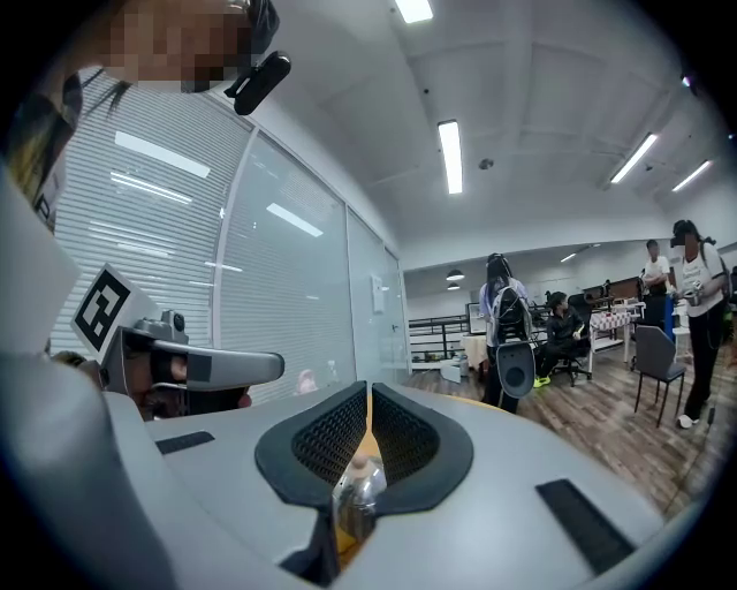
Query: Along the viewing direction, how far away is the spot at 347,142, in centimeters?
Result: roughly 194 centimeters
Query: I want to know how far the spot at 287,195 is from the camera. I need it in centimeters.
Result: roughly 101 centimeters
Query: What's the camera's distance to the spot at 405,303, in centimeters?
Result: roughly 357 centimeters
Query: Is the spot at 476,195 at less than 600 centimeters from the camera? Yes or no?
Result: yes
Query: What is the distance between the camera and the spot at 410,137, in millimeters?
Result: roughly 2023 millimeters
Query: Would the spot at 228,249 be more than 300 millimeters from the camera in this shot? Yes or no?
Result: yes
